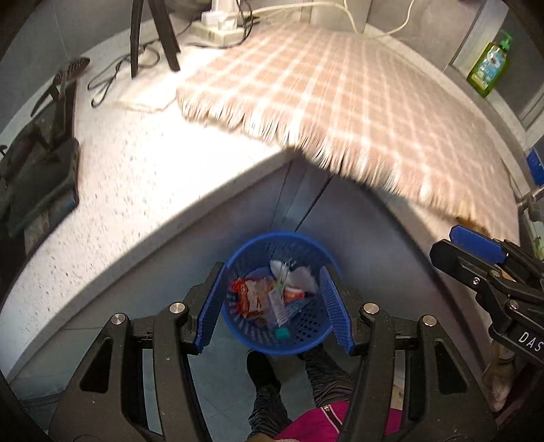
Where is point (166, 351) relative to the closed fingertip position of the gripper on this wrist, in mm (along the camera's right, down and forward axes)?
(-36, 11, -78)

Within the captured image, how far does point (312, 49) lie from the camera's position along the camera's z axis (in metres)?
0.296

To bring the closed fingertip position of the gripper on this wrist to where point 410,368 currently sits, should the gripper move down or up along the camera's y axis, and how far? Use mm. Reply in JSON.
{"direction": "down", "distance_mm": 27}

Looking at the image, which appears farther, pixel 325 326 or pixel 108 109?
pixel 325 326

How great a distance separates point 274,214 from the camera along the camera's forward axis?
18.04 inches

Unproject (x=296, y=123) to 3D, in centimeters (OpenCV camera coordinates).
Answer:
(2.3, -8.7, 18.7)

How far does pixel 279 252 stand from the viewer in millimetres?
507

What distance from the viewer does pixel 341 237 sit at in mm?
390

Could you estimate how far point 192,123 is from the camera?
0.638 ft

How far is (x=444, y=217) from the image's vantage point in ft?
0.611

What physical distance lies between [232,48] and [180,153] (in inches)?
9.23

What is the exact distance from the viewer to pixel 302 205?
0.445m

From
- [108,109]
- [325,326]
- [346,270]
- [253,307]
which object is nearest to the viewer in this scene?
[108,109]

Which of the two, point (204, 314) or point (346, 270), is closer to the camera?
point (204, 314)

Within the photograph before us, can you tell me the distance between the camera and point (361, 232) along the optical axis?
328 mm

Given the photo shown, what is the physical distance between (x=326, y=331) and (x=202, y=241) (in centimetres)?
28.8

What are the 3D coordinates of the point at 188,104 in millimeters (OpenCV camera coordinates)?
(-89, -117, 188)

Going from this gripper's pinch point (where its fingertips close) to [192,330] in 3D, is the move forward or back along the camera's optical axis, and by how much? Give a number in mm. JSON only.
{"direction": "back", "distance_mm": 61}

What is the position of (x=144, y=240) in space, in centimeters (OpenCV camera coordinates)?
(-10.4, 2.0, 14.7)

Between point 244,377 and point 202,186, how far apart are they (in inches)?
37.10

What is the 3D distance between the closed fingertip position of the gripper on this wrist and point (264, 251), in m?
0.357

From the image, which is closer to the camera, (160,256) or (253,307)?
(160,256)

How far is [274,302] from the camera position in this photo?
0.511 meters

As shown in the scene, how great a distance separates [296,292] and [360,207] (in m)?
0.318

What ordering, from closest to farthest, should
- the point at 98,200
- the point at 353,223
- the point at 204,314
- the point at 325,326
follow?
the point at 204,314
the point at 98,200
the point at 353,223
the point at 325,326

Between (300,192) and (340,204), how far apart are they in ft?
0.352

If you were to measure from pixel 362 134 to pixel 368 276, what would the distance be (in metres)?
0.295
